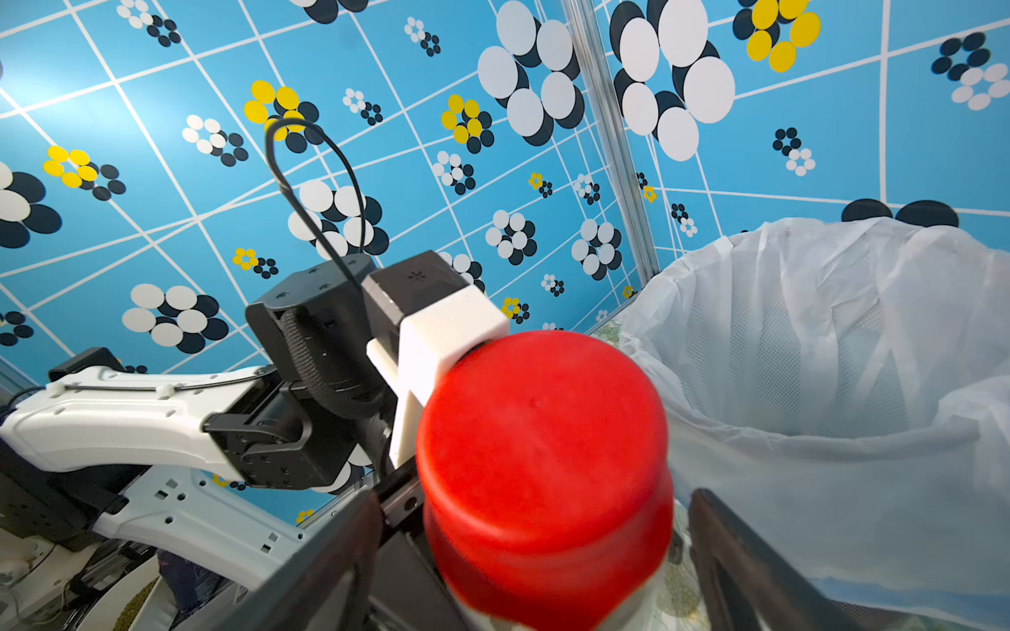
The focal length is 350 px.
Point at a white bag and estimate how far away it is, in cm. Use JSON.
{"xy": [818, 343], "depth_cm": 34.7}
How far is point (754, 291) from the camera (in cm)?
35.6
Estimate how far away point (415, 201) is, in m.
0.631
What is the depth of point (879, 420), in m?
0.333
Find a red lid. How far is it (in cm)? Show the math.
Location: (587, 489)
Opposite edges: (426, 493), (667, 470)
Apparent size = √((667 − 426)² + (493 − 470)²) = 242 px
Real size ≈ 5.5 cm
Depth = focal length × real size ÷ apparent size = 350 × 5.5 ÷ 242 = 8.0 cm
